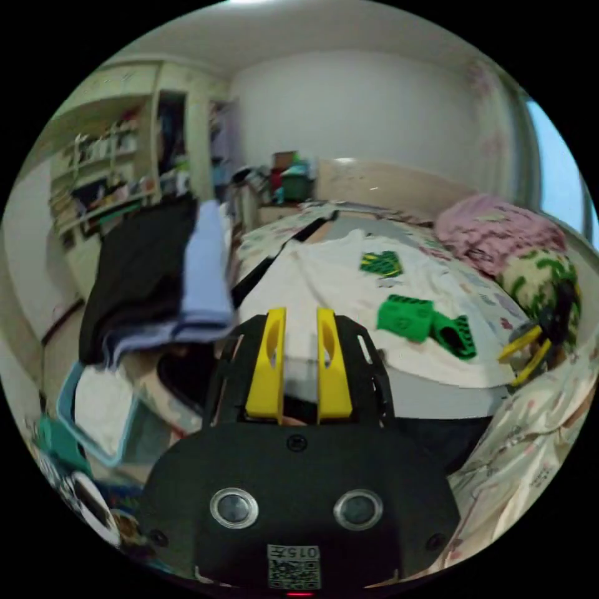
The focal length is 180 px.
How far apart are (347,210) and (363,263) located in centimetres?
206.9

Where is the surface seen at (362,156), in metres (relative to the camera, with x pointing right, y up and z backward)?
(1.029, 2.540, -2.235)

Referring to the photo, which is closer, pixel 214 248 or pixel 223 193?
pixel 214 248

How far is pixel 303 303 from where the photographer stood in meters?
0.48

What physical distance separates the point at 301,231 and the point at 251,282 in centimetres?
70.0

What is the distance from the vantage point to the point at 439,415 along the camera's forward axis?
221mm

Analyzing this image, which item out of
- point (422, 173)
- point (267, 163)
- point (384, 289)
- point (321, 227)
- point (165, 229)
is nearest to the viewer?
point (165, 229)

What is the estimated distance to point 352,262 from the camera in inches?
27.99

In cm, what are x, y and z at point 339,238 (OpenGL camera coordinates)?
(24.5, 44.5, -108.6)

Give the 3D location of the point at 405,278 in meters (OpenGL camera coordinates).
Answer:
(0.411, 0.109, -0.624)

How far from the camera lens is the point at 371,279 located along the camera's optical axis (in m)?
0.60

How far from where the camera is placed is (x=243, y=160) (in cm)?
276.8

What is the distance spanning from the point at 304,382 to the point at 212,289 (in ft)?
0.72

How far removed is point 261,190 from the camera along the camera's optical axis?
105.14 inches

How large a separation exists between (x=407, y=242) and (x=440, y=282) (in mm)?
726

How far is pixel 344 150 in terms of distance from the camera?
7.431 feet

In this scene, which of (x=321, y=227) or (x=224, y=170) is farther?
(x=224, y=170)

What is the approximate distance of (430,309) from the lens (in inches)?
13.16

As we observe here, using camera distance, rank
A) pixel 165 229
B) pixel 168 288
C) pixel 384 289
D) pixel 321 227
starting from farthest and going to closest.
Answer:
pixel 321 227, pixel 384 289, pixel 165 229, pixel 168 288

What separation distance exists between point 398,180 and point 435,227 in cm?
141.8

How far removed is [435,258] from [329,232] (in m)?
0.76

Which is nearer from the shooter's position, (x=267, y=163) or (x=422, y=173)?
(x=422, y=173)

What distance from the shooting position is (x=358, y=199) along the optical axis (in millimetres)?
2644
